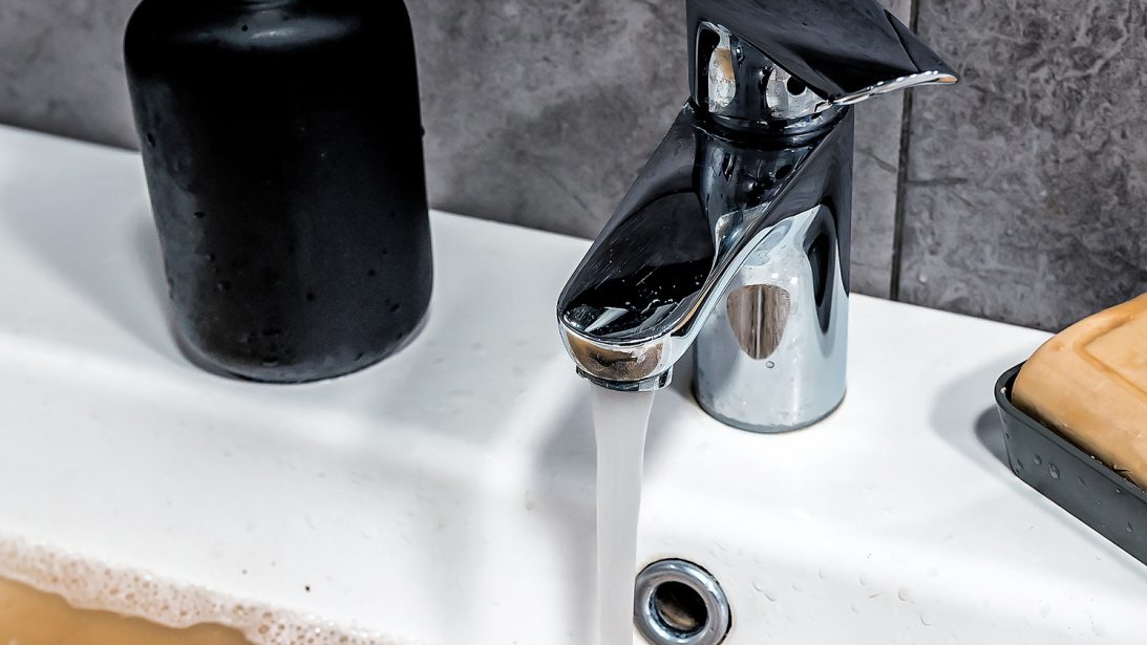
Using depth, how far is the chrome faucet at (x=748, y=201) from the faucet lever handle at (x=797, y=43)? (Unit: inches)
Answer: 2.0 inches
